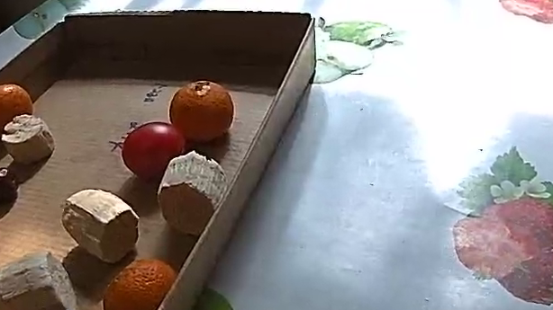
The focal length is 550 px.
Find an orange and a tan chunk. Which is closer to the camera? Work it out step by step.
Orange: pixel (200, 110), depth ≈ 28.6 cm
Tan chunk: pixel (195, 182), depth ≈ 23.6 cm
Depths: 23.6 < 28.6
Closer to the camera: tan chunk
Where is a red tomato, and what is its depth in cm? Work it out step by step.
Position in the image: (150, 146)
Edges: (131, 171), (171, 125)
Size in the image = √((171 - 131)² + (171 - 125)²) = 61 px
True size ≈ 3.0 cm
Depth = focal length · true size / size in the image = 550 · 3.0 / 61 = 27.0 cm
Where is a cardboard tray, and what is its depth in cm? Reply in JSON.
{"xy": [100, 73], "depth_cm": 38.7}
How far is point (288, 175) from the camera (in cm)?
27.6
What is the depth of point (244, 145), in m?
0.298
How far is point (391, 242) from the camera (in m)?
0.232
